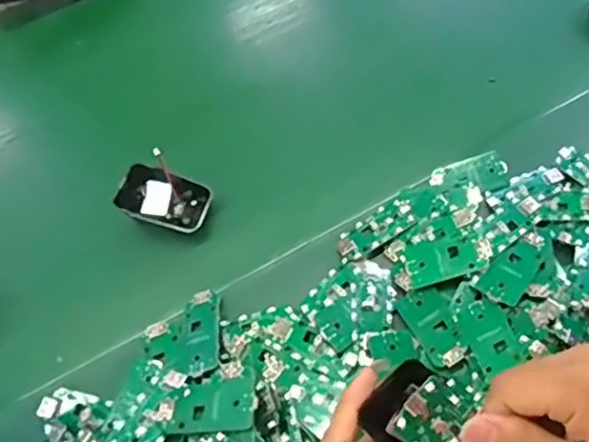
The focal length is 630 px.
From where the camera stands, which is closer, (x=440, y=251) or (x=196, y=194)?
(x=440, y=251)

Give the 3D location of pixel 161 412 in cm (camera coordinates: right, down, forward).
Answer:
(-8.3, 12.4, 43.8)

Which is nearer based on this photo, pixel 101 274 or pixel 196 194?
pixel 196 194

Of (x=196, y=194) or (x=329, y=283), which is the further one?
(x=196, y=194)

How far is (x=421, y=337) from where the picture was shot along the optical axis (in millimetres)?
450

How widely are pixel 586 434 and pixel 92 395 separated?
340mm

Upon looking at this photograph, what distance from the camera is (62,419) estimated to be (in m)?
0.477

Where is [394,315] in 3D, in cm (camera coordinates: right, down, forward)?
(7.5, 7.0, 46.4)

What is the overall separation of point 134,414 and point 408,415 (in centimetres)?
21.1

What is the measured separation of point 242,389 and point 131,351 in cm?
10.6

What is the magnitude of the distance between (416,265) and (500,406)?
0.180 meters

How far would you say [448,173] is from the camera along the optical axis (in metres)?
0.502

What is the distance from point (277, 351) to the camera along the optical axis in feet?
1.502

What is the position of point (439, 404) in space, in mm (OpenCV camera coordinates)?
(72, 89, 306)

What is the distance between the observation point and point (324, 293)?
18.70 inches

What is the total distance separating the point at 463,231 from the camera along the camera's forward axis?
46.7 cm

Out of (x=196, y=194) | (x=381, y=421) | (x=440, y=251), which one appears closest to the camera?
(x=381, y=421)

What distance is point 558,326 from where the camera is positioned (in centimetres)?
42.1

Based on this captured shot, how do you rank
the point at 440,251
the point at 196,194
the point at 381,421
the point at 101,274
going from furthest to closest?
1. the point at 101,274
2. the point at 196,194
3. the point at 440,251
4. the point at 381,421

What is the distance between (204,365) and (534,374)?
0.803 ft

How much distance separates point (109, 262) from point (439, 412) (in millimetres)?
443

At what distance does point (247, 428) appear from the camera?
0.413 meters

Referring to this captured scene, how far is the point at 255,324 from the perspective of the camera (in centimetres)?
47.7
